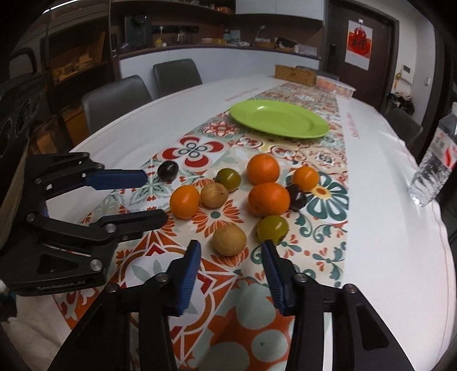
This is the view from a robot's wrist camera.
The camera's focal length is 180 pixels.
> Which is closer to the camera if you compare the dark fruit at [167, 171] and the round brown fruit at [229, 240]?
round brown fruit
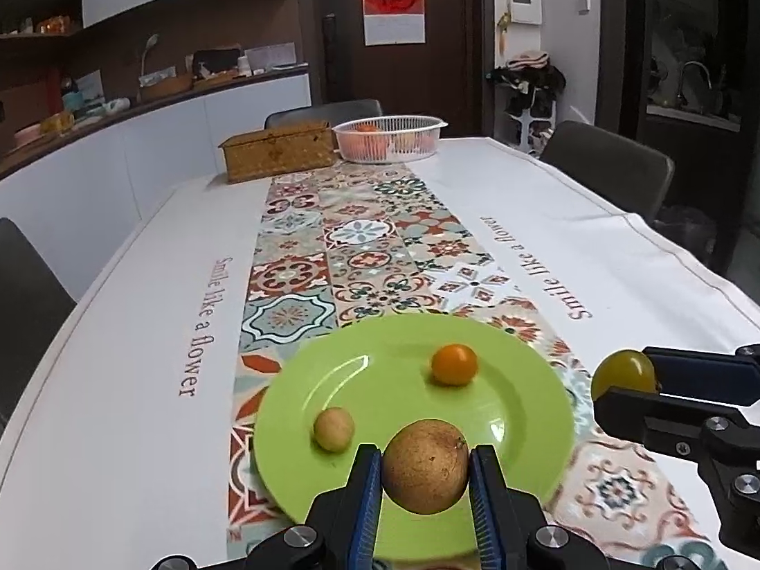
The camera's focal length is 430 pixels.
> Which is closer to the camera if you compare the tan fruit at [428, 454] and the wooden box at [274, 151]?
tan fruit
